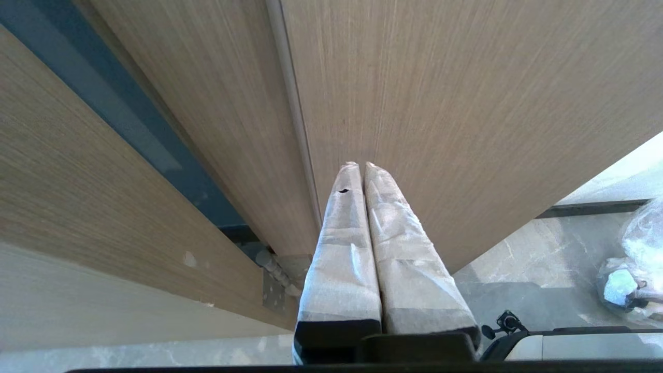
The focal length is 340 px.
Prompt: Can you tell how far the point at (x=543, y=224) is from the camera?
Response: 0.750 m

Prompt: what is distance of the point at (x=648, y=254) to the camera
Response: 0.653 m

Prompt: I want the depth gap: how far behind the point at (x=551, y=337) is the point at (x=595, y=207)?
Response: 0.327 m

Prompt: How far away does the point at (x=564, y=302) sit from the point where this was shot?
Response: 0.673 m

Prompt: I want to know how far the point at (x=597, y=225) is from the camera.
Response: 0.739 m

